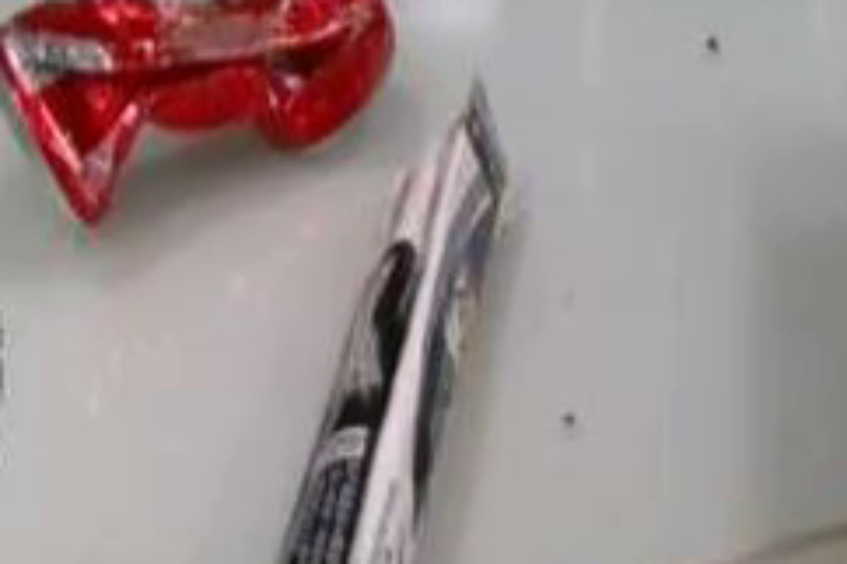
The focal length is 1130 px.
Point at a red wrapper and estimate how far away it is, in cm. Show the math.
Pixel: (281, 54)
Edges: (21, 128), (380, 0)
Apparent span = √((380 - 21)² + (128 - 0)²) = 381 px
Actual span ≈ 12.0 cm
Distance = focal length × actual span / apparent span = 1130 × 12.0 / 381 = 35.6 cm
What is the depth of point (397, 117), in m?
0.389
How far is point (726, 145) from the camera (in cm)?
36.0
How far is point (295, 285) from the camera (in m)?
0.337
